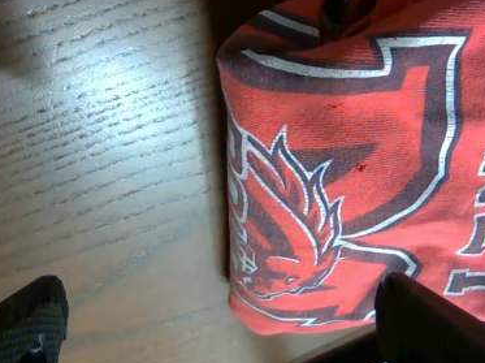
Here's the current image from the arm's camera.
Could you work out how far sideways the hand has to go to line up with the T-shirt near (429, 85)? Maybe 0.055 m to the right.
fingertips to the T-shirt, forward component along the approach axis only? 0.036 m forward.
